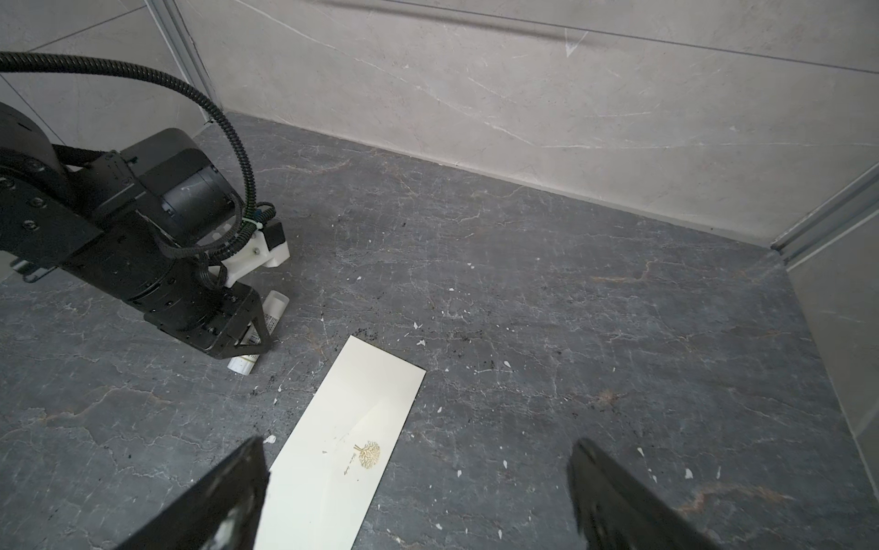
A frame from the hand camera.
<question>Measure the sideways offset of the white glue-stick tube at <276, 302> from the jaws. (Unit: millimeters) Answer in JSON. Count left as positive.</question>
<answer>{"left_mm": 190}</answer>
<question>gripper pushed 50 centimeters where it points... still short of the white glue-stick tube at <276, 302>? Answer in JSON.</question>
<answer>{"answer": false}</answer>
